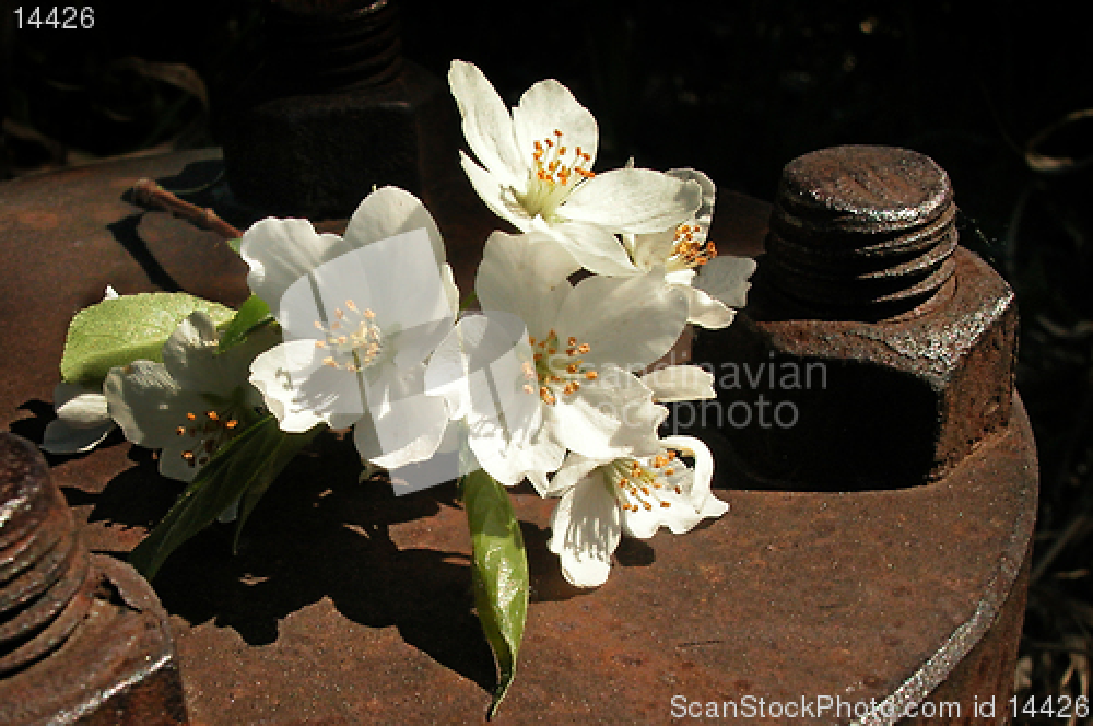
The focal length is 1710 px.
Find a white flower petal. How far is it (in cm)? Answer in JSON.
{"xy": [632, 202], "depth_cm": 26.5}
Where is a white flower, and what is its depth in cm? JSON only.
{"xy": [355, 324], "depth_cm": 25.1}
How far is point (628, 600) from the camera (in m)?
0.264
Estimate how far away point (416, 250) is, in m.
0.247
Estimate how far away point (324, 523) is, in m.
0.278
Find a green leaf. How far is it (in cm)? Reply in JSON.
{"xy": [497, 574], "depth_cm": 25.1}
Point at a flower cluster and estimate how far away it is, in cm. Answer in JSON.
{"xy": [431, 350], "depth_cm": 24.9}
